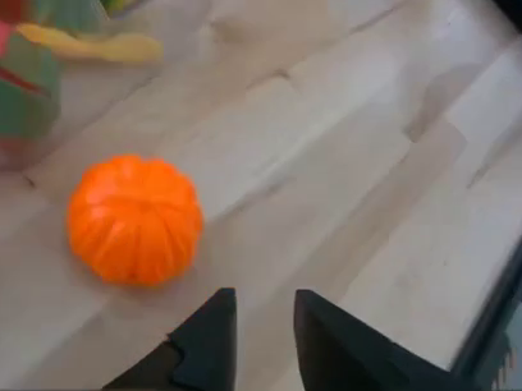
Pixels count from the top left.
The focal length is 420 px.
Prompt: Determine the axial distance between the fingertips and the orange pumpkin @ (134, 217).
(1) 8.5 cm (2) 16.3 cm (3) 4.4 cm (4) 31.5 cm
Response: 3

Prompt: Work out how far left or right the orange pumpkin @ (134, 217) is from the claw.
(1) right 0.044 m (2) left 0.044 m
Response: 2

